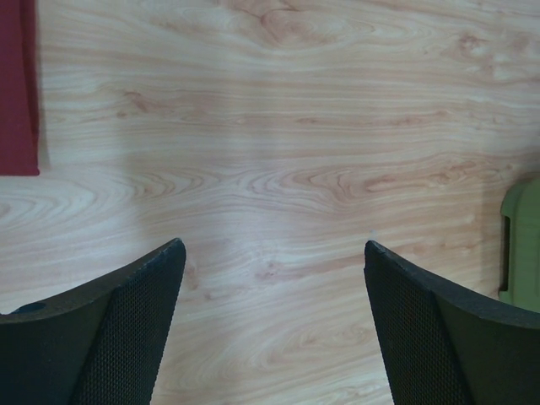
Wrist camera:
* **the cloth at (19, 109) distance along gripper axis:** 5 in
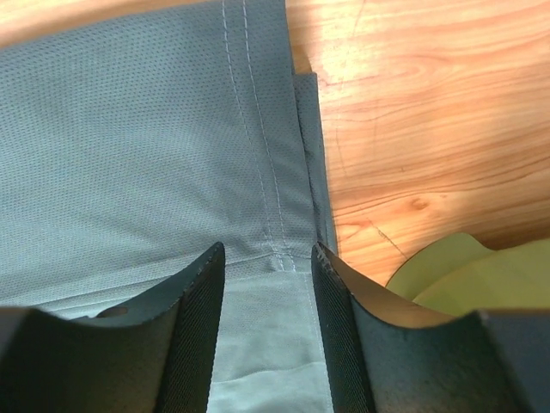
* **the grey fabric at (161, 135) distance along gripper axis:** 1 in
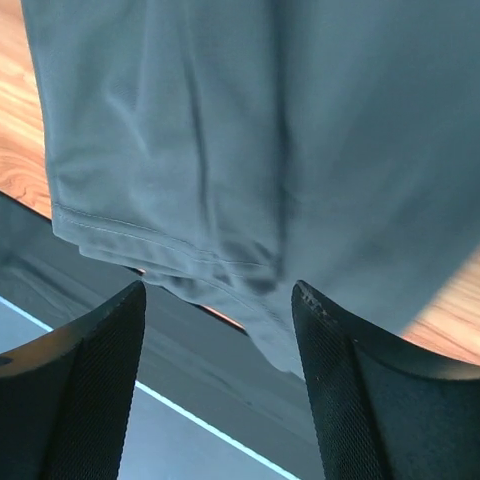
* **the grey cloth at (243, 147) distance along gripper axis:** 2 in
